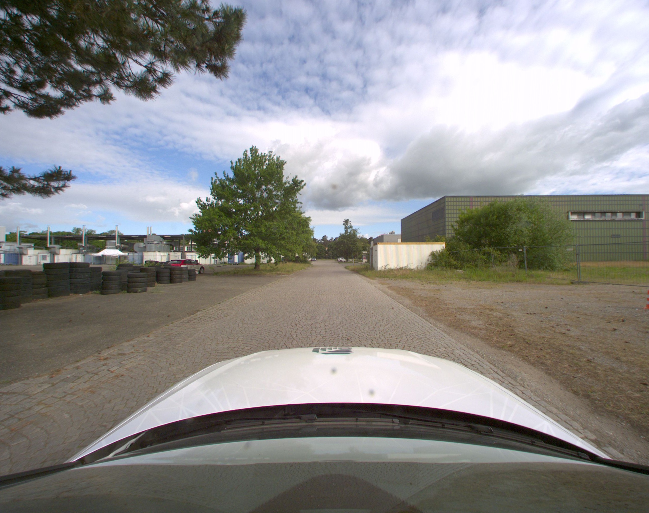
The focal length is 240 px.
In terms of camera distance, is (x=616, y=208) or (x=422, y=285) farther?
(x=616, y=208)

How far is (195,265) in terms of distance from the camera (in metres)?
23.3

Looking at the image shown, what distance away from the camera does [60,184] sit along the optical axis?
508 centimetres

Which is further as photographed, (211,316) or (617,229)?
(617,229)

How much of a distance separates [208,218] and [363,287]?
44.3 ft

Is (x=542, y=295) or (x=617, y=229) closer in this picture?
(x=542, y=295)

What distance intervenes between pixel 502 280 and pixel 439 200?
89.3ft

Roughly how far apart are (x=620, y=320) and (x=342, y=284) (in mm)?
10383

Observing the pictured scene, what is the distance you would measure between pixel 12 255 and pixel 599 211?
386 ft

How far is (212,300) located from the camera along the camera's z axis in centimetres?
882

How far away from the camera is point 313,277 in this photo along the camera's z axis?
1997cm

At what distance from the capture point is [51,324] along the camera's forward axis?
569 cm

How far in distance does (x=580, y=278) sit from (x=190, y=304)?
786 inches

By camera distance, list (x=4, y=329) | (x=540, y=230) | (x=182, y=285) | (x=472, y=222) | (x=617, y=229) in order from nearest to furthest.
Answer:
(x=4, y=329) → (x=182, y=285) → (x=540, y=230) → (x=472, y=222) → (x=617, y=229)

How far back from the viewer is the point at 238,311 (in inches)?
289

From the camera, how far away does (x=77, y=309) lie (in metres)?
7.25

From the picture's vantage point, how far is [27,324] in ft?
18.5

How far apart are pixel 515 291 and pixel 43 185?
1487 centimetres

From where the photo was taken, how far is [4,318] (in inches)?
245

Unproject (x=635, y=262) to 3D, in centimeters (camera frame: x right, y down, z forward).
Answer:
(3742, 87, 2966)

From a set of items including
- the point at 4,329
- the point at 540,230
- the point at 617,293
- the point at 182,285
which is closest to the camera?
the point at 4,329

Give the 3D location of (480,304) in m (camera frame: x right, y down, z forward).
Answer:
(4.82, 1.54, 7.71)

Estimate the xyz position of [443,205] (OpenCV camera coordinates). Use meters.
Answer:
(17.38, -7.45, 37.03)
